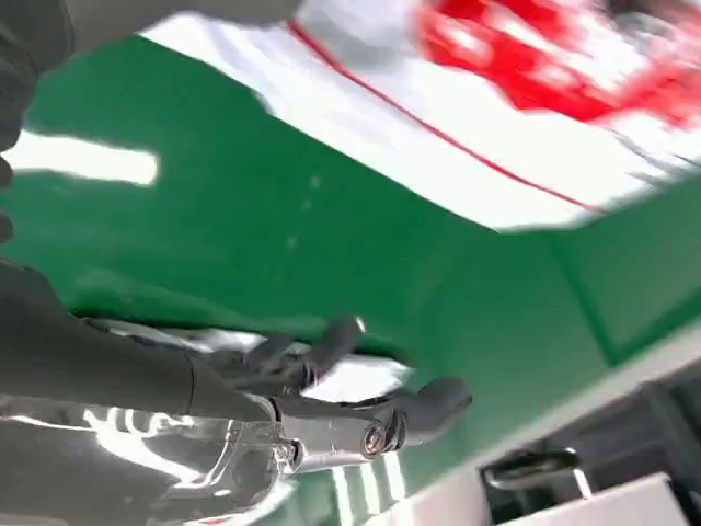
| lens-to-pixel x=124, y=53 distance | 179 mm |
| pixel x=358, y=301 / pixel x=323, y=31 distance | 219 mm |
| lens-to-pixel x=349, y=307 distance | 370 mm |
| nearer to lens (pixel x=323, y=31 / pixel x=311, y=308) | pixel x=323, y=31 |
